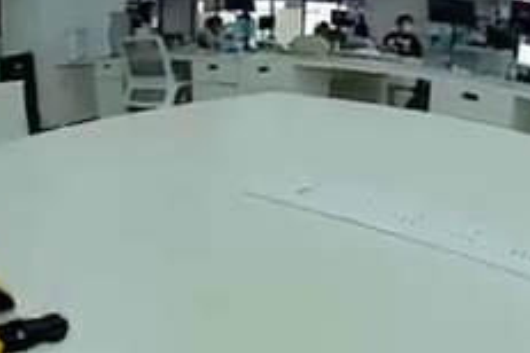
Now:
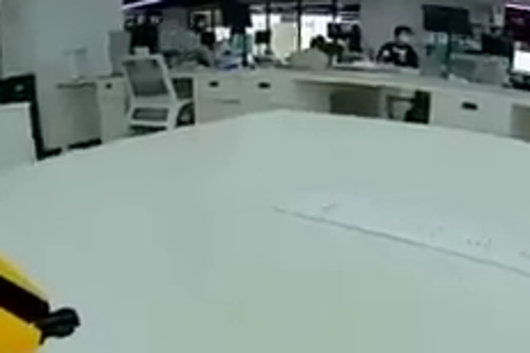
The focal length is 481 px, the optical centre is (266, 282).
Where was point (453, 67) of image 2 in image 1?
[456, 58]
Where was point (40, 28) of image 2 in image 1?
[41, 7]
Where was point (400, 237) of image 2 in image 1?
[383, 228]
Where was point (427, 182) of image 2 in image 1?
[419, 170]
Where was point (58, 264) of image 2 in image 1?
[17, 249]
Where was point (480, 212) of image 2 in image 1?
[474, 204]
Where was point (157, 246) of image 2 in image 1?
[120, 231]
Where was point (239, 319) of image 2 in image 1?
[194, 316]
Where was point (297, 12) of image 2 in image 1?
out of view
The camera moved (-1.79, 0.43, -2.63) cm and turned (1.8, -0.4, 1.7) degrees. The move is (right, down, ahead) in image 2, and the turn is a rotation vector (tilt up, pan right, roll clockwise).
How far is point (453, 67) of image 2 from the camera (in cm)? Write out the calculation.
Match in image 1: (456, 58)
Lens distortion: too large to triangulate
Depth: about 397.7 cm
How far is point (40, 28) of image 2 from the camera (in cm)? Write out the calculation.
Match in image 1: (41, 7)
Lens distortion: too large to triangulate
Depth: about 373.9 cm
